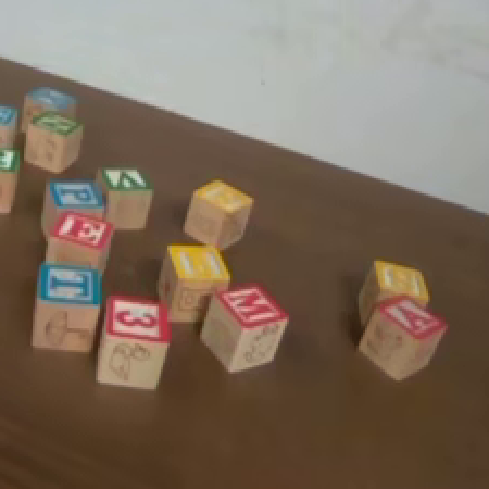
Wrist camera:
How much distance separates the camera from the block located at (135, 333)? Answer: about 330 millimeters
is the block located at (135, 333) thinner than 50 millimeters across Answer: yes
